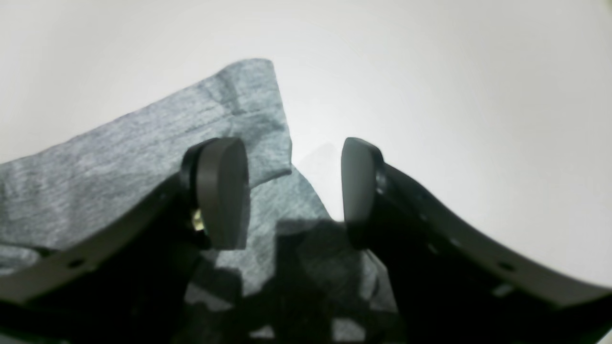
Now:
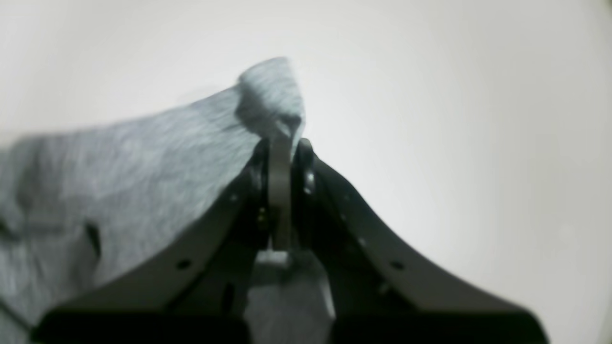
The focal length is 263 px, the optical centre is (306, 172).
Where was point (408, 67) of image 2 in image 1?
out of view
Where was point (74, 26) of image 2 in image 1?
out of view
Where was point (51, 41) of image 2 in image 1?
out of view
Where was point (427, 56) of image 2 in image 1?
out of view
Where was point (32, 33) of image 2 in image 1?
out of view
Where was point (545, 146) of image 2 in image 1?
out of view
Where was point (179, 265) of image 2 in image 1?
on the gripper
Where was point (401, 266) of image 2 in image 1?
on the gripper
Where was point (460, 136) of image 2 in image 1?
out of view
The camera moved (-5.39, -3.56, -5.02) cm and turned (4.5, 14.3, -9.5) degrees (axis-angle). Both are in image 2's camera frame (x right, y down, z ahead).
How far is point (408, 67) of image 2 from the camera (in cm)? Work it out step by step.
Match in image 1: out of view, so can't triangulate
Estimated depth ~ 17.6 cm
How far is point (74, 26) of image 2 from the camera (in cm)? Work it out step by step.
Match in image 1: out of view, so can't triangulate
Estimated depth ~ 13.0 cm
